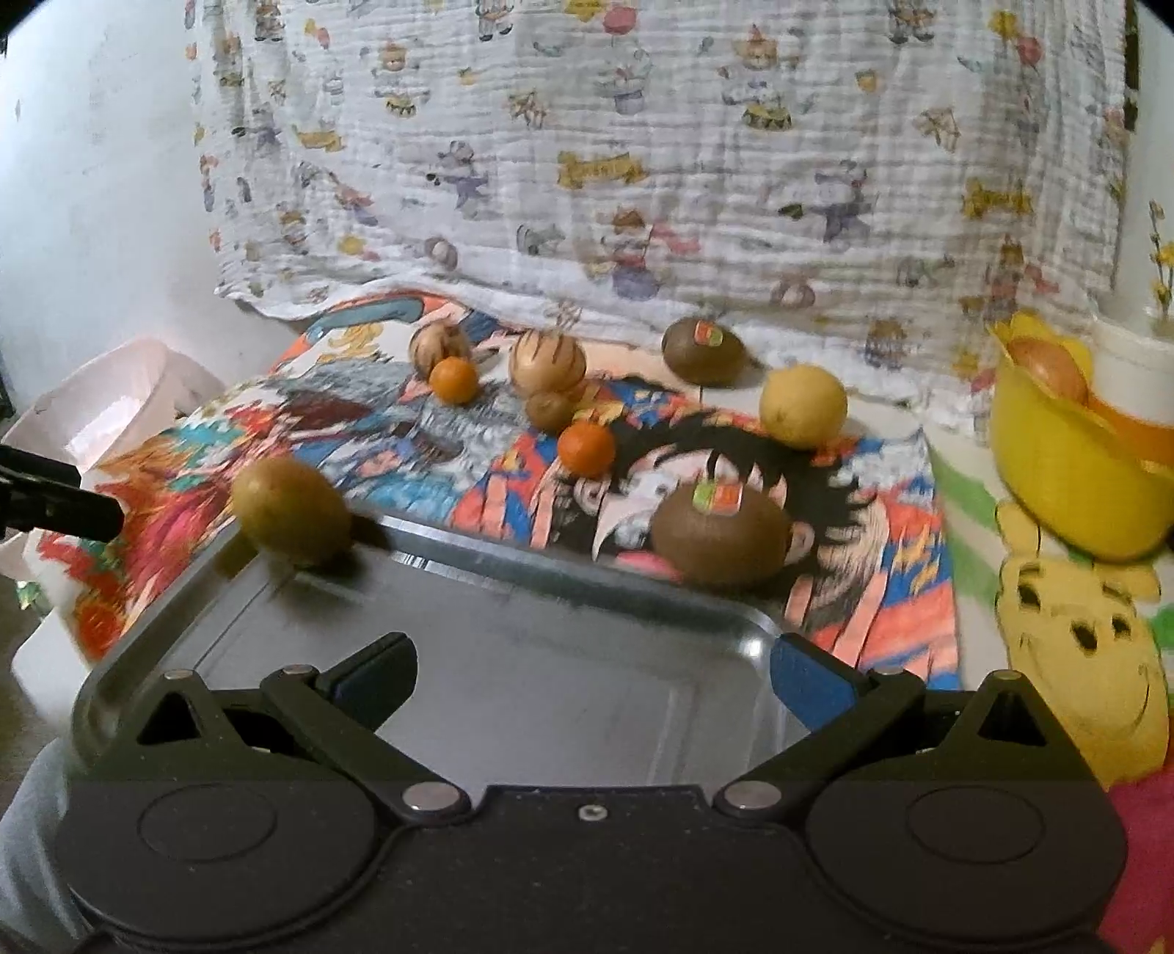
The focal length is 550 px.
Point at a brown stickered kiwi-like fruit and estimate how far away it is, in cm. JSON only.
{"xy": [721, 530], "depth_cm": 22.6}
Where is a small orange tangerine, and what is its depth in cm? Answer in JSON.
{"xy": [585, 448], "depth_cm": 30.8}
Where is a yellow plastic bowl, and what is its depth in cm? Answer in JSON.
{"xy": [1057, 478], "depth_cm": 24.9}
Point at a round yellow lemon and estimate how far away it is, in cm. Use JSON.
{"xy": [804, 406], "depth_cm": 31.5}
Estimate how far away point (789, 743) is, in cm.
17.5
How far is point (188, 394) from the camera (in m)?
0.817
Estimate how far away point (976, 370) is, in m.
0.370
